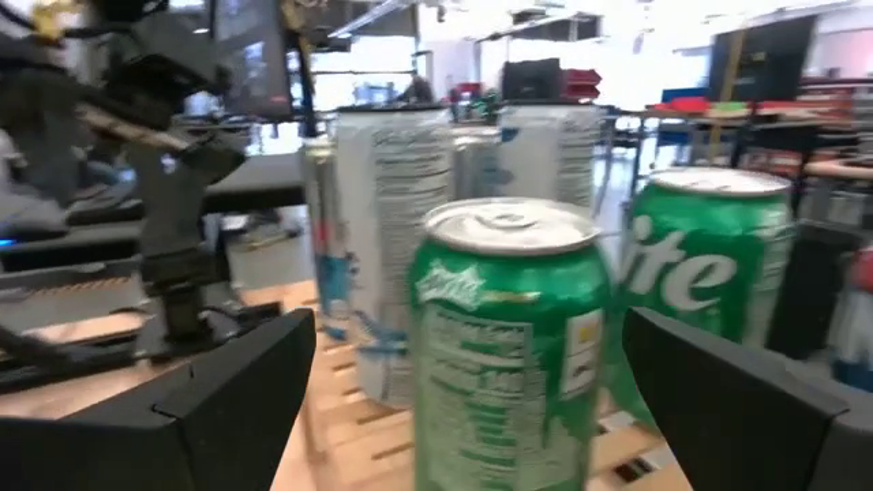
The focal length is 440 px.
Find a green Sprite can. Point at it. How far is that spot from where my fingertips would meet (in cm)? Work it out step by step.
Where the fingertips would meet: pixel (474, 323), depth ≈ 10.9 cm
Green Sprite can: pixel (510, 291), depth ≈ 11.7 cm
Forward = object depth - fingertip depth = 11.7 - 10.9 = 0.8 cm
Right of the fingertips ≈ 1.0 cm
Down from the fingertips ≈ -0.7 cm
Distance = √(forward² + right² + down²) = √(0.8² + 1.0² + (-0.7)²) = 1.5 cm
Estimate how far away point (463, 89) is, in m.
4.733
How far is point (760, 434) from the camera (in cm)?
6.9
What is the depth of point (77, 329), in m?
0.672
